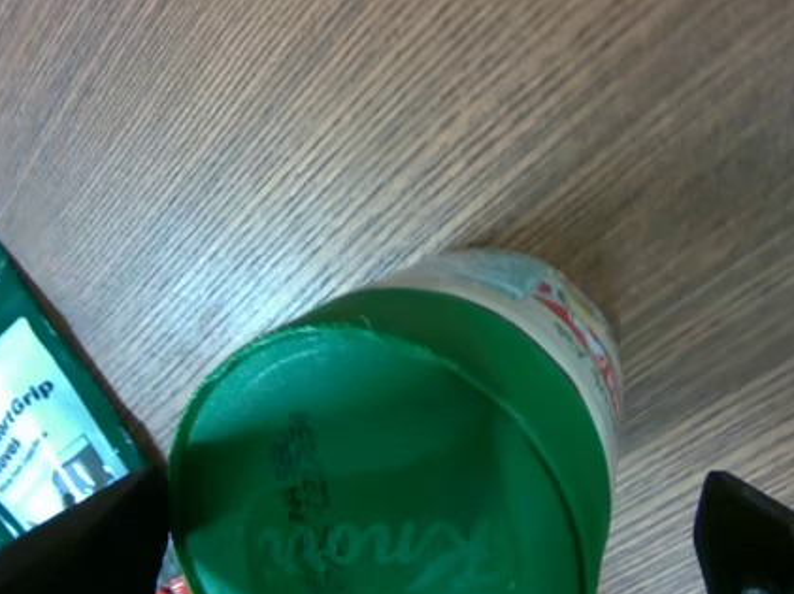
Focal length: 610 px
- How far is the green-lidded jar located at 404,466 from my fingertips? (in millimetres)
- About 18 millimetres.
